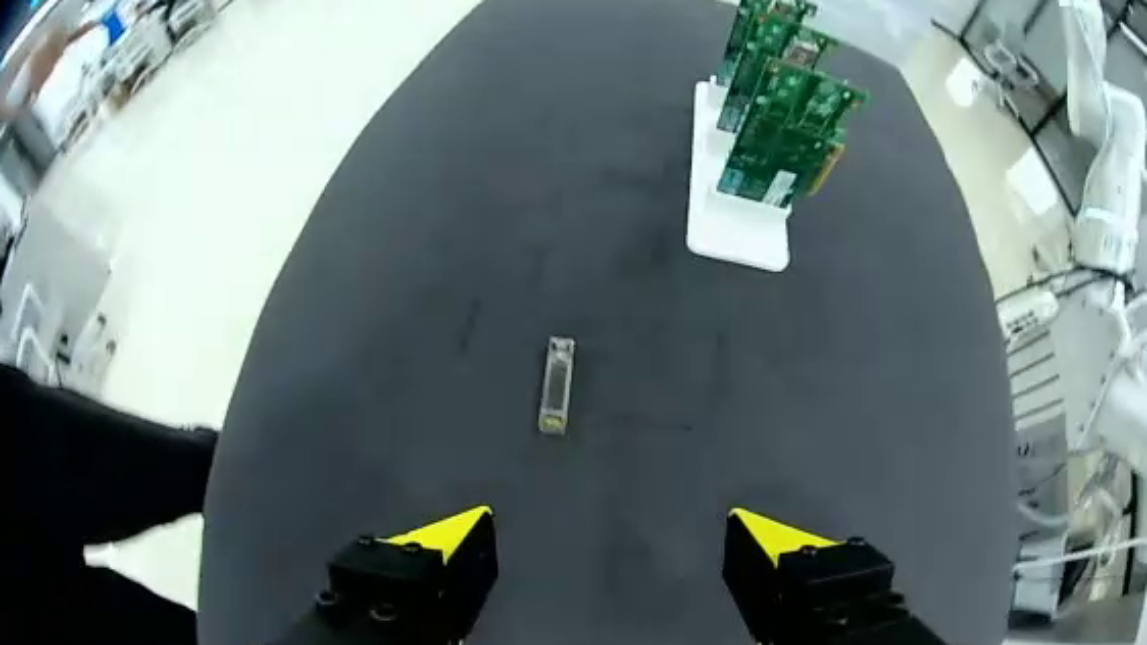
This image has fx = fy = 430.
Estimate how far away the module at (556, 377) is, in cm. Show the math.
Actual span: about 5.9 cm
Edges: (551, 433), (561, 338)
Span in pixels = sqrt((561 - 551)^2 + (433 - 338)^2) = 96 px
Distance = focal length * actual span / span in pixels = 430 * 5.9 / 96 = 26.4 cm
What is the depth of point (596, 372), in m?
0.27
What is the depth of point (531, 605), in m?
0.21
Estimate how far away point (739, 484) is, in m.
0.25
